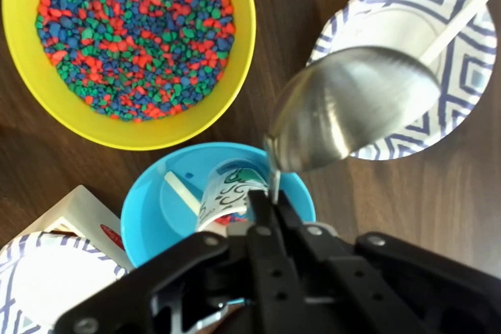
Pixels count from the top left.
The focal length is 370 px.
Query: Depth check: which is nearer the camera, the cup or the silver ladle?
Result: The silver ladle
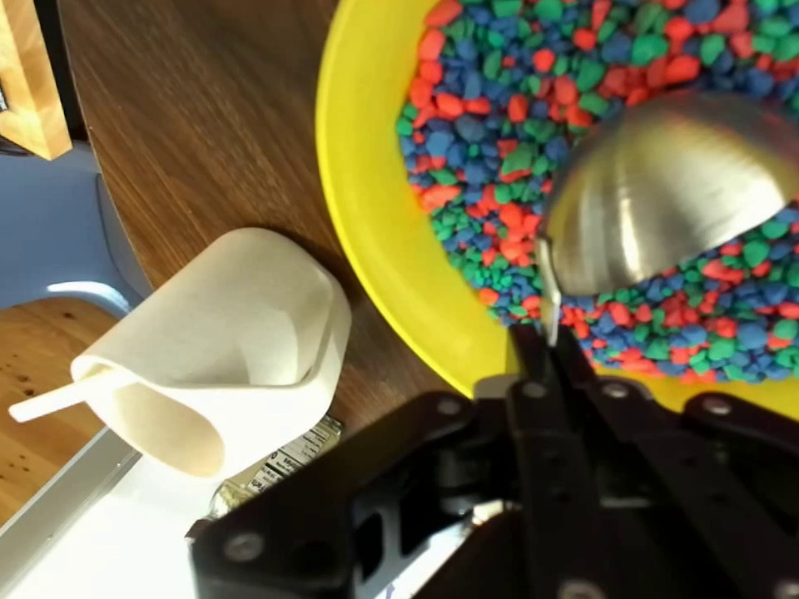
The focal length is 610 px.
Query: Depth check: which is nearer the camera, the silver ladle or the yellow bowl?
Result: The silver ladle
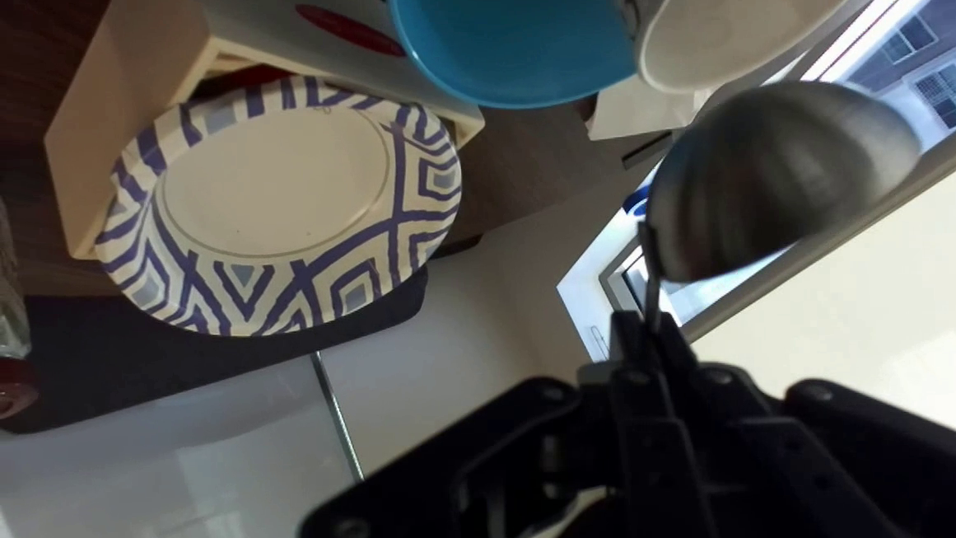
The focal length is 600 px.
Query: Depth check: which is nearer the camera, the round white paper bowl at (412, 230) or the small silver metal ladle?
Result: The small silver metal ladle
